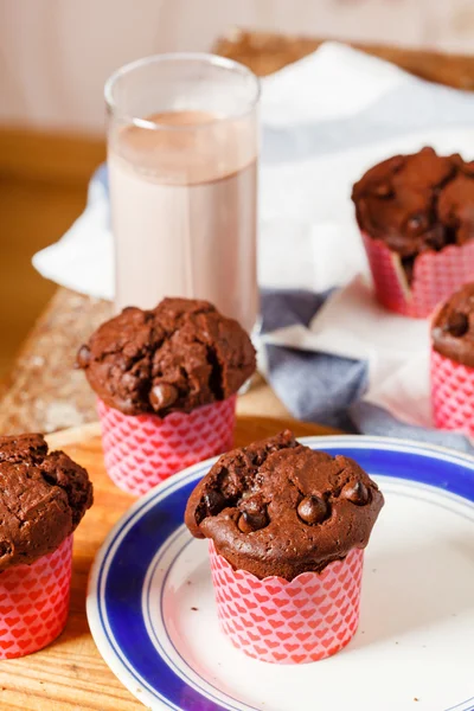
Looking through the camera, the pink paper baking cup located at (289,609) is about 0.63 m away.
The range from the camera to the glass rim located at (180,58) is 0.83 m.
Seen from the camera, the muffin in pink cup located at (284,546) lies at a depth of 0.61 m.
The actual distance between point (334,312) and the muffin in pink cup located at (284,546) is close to 0.26 m.
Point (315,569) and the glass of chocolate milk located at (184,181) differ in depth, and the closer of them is point (315,569).
